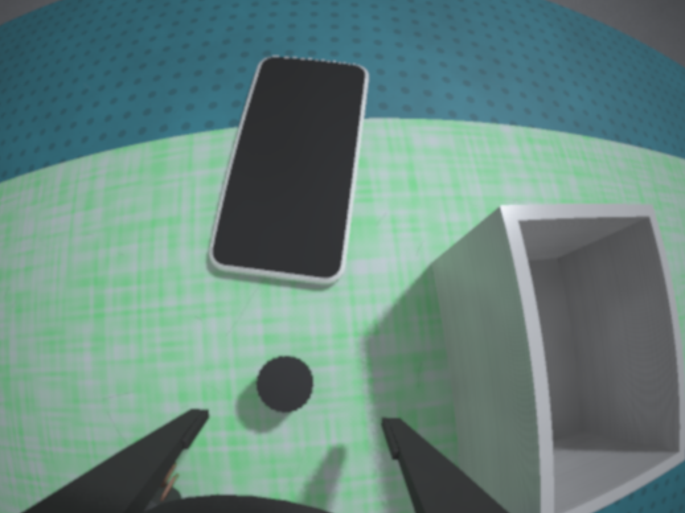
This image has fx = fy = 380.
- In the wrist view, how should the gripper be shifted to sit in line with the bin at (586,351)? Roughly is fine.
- Right 164 mm, up 17 mm
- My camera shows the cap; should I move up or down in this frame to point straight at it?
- Up
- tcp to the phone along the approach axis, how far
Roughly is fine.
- 60 mm
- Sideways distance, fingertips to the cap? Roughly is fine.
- Left 4 mm
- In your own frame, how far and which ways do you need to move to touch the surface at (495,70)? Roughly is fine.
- Right 139 mm, up 210 mm, forward 101 mm
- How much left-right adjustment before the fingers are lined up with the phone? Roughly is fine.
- Left 4 mm
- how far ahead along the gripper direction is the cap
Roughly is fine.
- 11 mm
